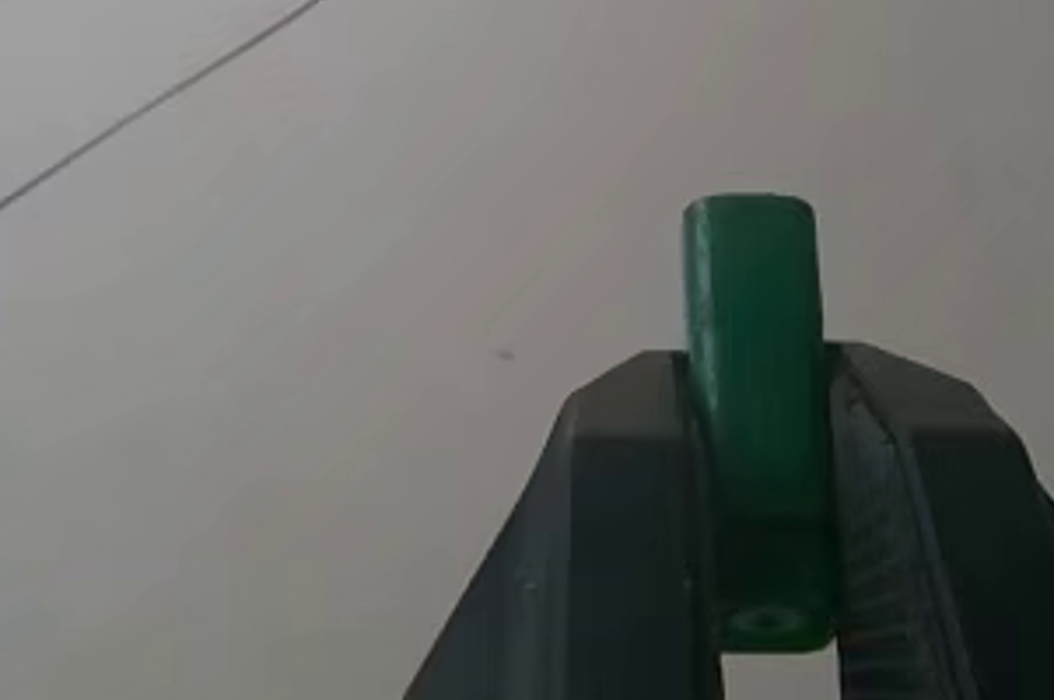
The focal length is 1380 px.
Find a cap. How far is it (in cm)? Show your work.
Position in the image: (754, 358)
Opposite edges: (747, 193), (773, 654)
Apparent size = √((773 − 747)² + (654 − 193)²) = 462 px
Real size ≈ 3.3 cm
Distance from the camera = focal length × real size / apparent size = 1380 × 3.3 / 462 = 9.9 cm
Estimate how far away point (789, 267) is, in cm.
9.7
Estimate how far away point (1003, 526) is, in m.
0.072
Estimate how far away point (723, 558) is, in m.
0.089
